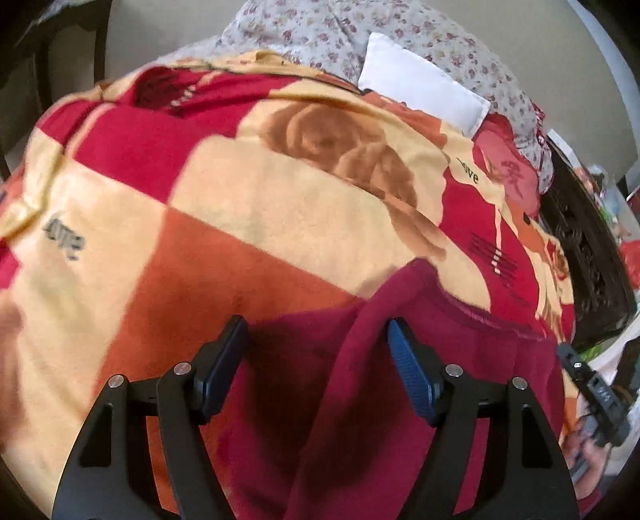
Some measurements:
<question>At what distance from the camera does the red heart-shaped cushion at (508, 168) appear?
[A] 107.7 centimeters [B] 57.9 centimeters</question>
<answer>B</answer>
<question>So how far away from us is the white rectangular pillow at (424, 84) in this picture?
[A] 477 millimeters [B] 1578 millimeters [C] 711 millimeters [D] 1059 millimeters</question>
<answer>A</answer>
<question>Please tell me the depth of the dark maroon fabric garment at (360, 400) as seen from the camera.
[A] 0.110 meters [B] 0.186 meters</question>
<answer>A</answer>
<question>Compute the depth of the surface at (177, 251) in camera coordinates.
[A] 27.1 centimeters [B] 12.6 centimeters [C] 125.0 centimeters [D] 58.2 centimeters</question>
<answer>B</answer>
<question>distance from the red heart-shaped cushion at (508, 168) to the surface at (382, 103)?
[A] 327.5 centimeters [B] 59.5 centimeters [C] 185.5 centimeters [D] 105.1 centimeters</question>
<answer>B</answer>
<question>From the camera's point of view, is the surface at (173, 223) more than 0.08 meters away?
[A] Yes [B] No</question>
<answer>A</answer>
